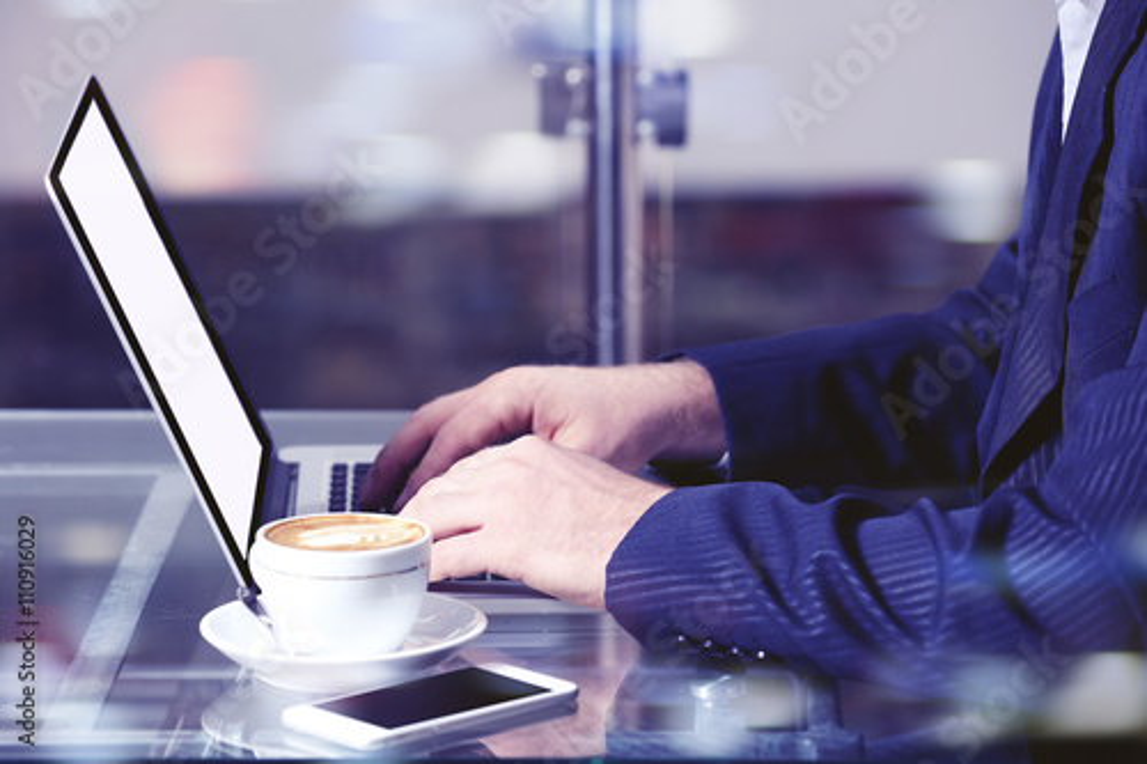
**Question:** Determine the physical width of the coffee cup at pixel column 342, row 581. [cm] Answer in JSON.
**Answer:** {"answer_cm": 8.3}

**Question:** Depth to the smartphone at pixel column 430, row 707, please. [cm] Answer in JSON.
**Answer:** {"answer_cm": 94.8}

**Question:** How far does the white saucer at pixel column 342, row 671 sit from the smartphone at pixel column 430, row 707? [cm] Answer in JSON.
**Answer:** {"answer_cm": 5.4}

**Question:** Quick one: the white saucer at pixel column 342, row 671 or the laptop at pixel column 193, row 354, which is farther out from the camera? Answer in JSON.
**Answer:** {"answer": "laptop"}

